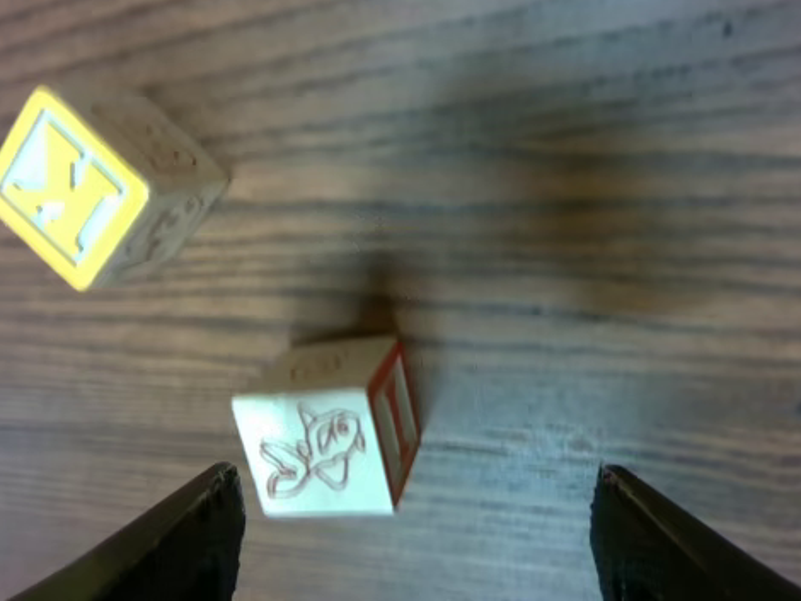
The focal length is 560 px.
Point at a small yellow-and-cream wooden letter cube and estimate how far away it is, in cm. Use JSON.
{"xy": [103, 186], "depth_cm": 10.6}
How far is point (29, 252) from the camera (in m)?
0.152
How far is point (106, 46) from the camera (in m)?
0.131
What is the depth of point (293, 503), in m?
0.118
